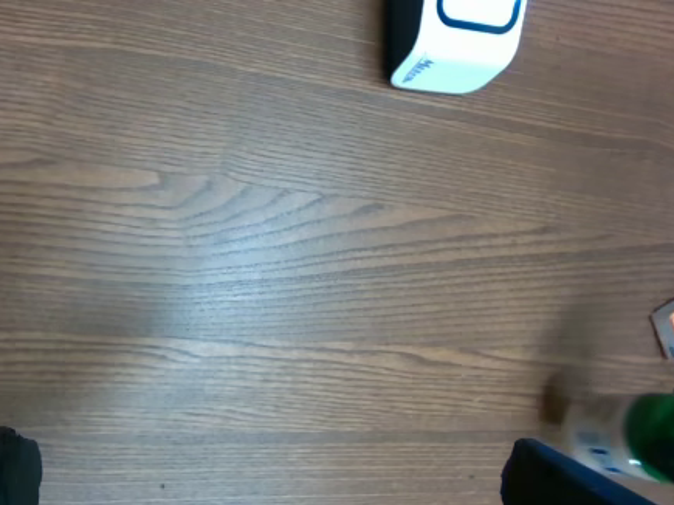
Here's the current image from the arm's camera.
Query: What is the lateral distance, with direction, from the gripper tips to the jar at column 667, row 426 in cm? Count left as positive.
Result: -30
Query: Give the along-axis distance from the fingertip plane to the jar at column 667, row 426. (Unit: cm)
Result: 21
